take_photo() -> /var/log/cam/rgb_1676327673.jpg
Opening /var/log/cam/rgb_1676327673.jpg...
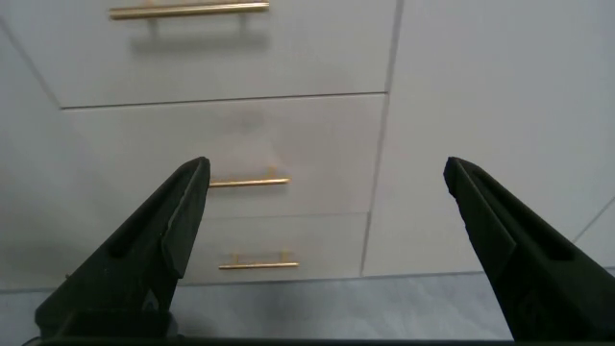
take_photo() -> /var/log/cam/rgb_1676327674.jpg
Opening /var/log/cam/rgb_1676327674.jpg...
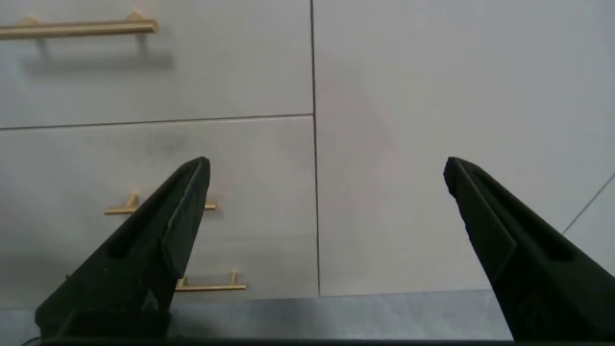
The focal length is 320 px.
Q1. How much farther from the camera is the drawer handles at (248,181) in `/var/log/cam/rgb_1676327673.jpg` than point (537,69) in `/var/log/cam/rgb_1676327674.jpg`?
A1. 14.8 cm.

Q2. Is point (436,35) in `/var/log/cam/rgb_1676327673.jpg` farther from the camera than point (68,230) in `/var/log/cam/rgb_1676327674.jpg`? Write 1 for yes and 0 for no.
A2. 0

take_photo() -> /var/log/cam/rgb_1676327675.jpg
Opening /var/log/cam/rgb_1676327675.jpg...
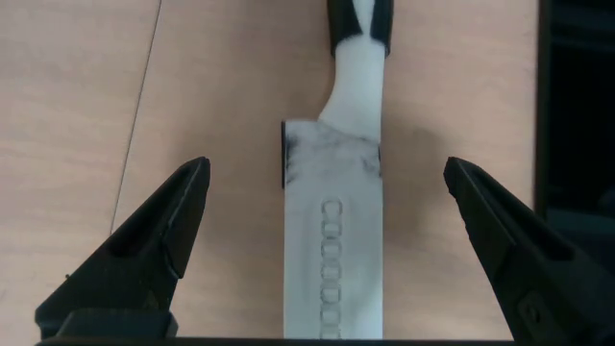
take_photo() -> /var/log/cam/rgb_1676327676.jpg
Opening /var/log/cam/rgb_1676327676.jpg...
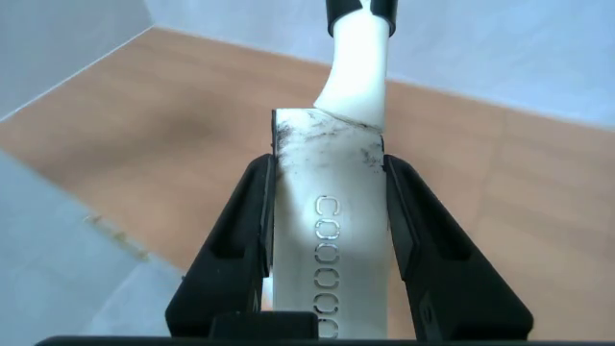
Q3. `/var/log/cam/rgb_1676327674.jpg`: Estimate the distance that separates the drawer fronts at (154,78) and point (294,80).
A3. Around 13.5 cm.

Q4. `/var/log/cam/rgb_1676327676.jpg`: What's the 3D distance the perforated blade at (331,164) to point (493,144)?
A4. Around 57.6 cm.

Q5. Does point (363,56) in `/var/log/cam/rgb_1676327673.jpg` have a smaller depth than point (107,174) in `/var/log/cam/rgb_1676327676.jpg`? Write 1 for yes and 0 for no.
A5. 1

